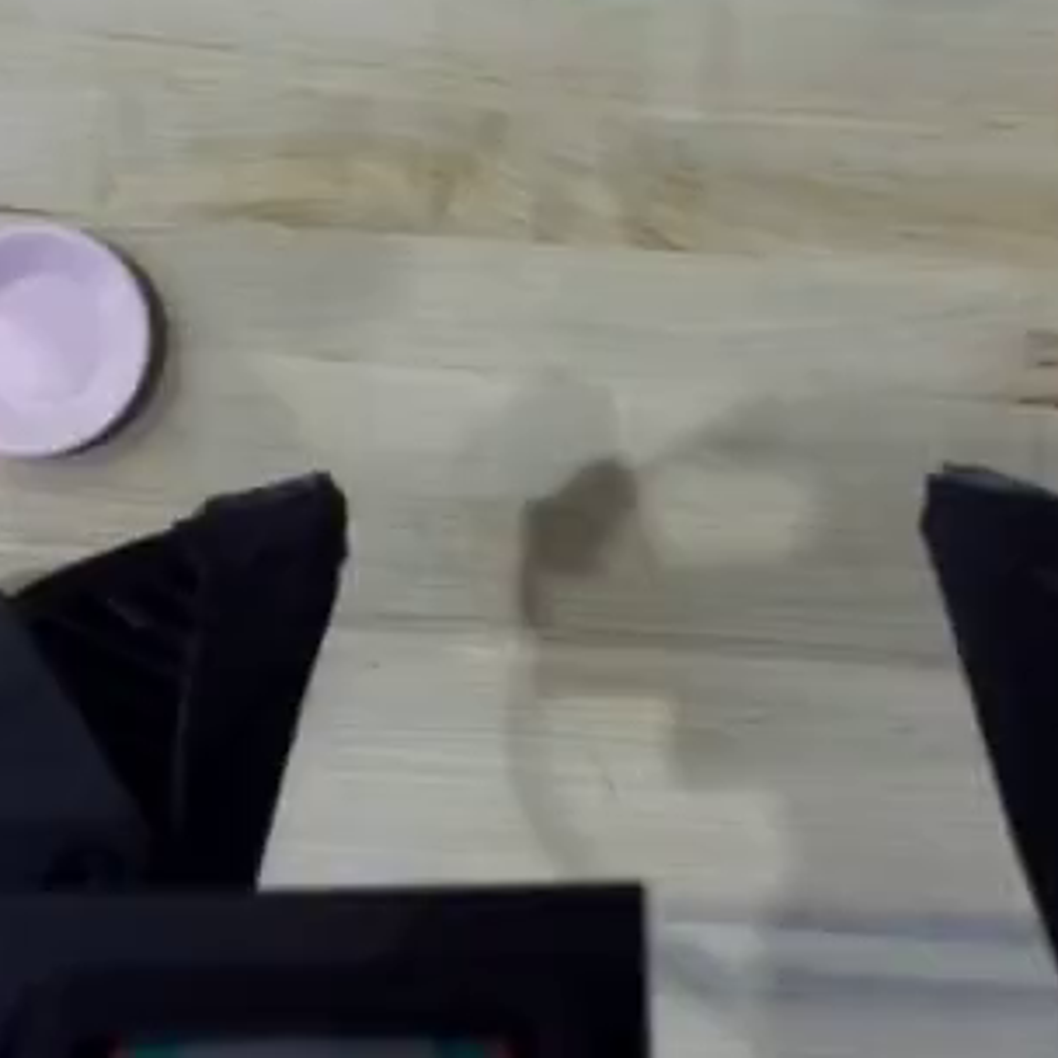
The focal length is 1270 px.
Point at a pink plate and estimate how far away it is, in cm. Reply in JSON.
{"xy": [33, 346], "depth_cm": 43.6}
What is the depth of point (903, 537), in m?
0.430
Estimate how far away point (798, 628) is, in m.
0.429
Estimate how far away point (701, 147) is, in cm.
44.3
